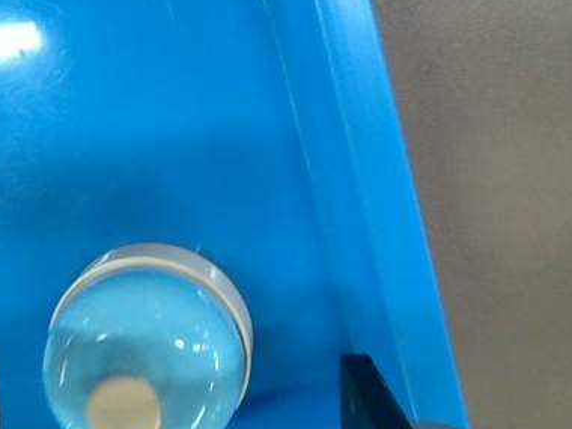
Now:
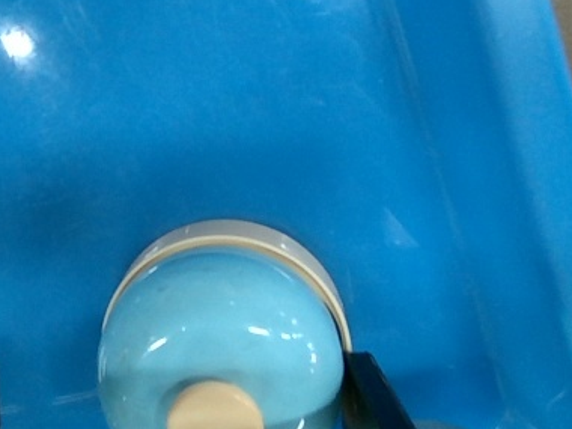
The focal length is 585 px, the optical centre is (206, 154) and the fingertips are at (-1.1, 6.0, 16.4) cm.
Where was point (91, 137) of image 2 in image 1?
[50, 154]
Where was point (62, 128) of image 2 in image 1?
[26, 141]
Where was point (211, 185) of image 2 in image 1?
[150, 207]
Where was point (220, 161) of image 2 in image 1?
[156, 187]
